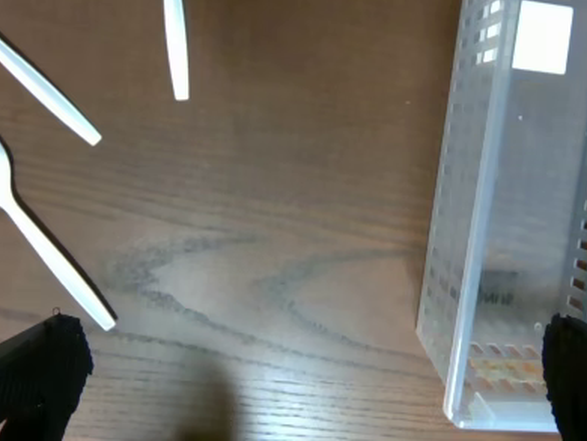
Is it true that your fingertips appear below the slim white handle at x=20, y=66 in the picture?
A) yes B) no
A)
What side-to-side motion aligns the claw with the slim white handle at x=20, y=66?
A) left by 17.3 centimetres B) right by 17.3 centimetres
A)
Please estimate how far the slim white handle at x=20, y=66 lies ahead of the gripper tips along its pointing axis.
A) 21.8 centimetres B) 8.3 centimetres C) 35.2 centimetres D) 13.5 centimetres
A)
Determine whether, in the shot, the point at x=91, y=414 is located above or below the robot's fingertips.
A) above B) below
B)
